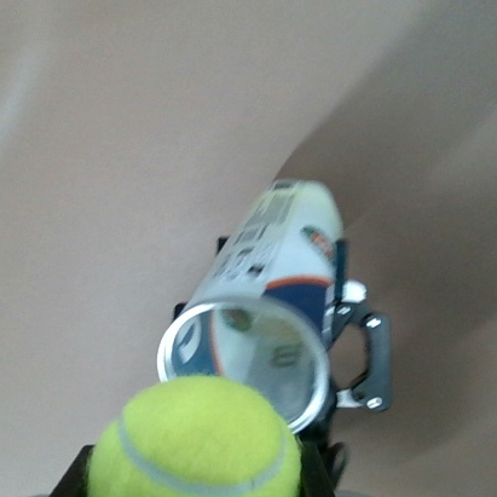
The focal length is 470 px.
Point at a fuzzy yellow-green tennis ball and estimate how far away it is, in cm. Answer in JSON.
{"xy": [194, 474], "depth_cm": 11.3}
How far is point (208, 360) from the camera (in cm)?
23.0
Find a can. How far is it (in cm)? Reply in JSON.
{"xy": [255, 323], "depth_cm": 23.2}
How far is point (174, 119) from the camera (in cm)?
37.1
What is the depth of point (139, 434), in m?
0.122
